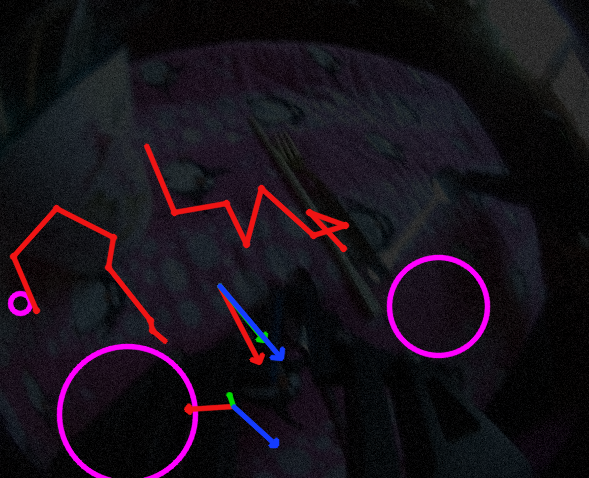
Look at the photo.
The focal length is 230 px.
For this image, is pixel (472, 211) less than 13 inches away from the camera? yes
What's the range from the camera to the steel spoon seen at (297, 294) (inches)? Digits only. 4.6
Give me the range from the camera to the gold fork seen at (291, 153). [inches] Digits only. 6.8
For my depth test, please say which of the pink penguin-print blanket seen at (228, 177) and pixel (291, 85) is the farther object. pixel (291, 85)
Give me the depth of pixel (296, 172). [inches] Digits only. 6.6
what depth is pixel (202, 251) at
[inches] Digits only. 5.0
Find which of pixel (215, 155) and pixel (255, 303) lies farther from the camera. pixel (215, 155)
